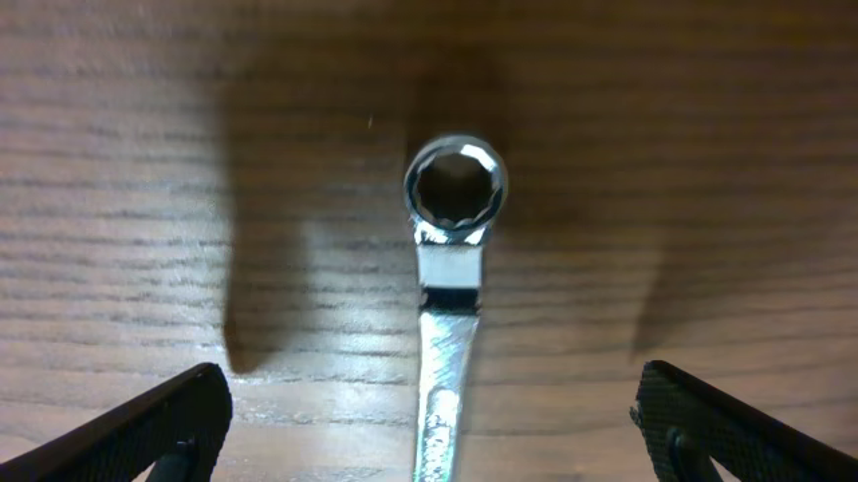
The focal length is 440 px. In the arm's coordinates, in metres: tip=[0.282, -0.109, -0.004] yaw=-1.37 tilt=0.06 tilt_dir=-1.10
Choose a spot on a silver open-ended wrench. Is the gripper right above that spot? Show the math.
Silver open-ended wrench: at (457, 174)
Going straight down, the gripper lands at: (424, 398)
Error right in the image ≈ 0.007 m
Error up in the image ≈ 0.049 m
Image right, in the arm's axes = (cos(yaw), sin(yaw)) = (cos(-1.37), sin(-1.37)) = (0.199, -0.980)
Image up, in the arm's axes = (-sin(yaw), cos(yaw)) = (0.980, 0.199)
Move = error right × image right + error up × image up = 0.007 × (0.199, -0.980) + 0.049 × (0.980, 0.199) = (0.049, 0.003) m
New position = tip + move = (0.282, -0.109) + (0.049, 0.003) = (0.331, -0.106) m
Length of the move = √(0.049² + 0.003²) = 0.049 m
Lined up (within 0.02 m)? 0.049 ≥ 0.02, so no
